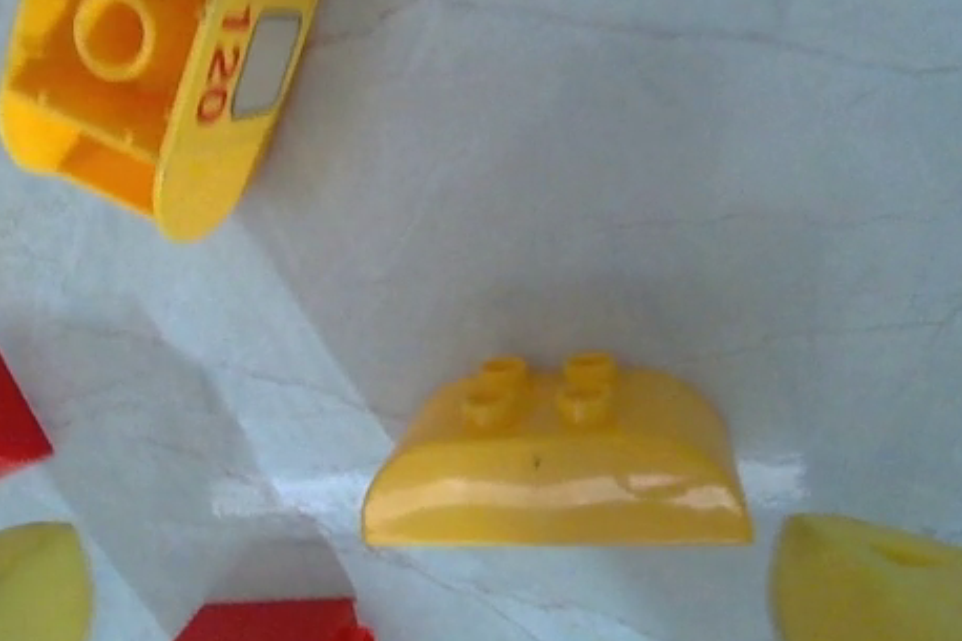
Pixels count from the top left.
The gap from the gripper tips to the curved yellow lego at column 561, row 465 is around 4 centimetres.
